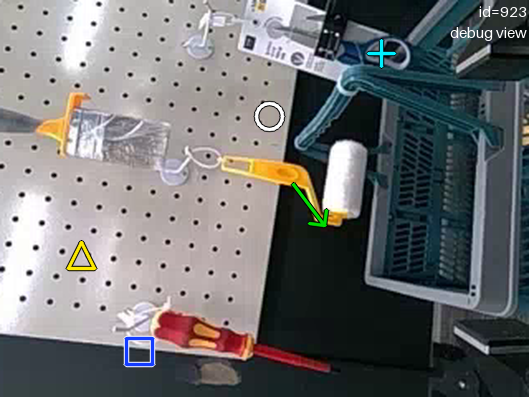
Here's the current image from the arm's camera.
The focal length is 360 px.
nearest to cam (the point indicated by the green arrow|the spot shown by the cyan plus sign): The spot shown by the cyan plus sign
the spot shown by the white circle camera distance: 48.6 centimetres
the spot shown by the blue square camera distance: 47.5 centimetres
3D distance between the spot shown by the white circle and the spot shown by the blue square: 35.5 centimetres
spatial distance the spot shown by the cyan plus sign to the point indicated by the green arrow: 23.7 centimetres
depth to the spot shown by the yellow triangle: 43.3 centimetres
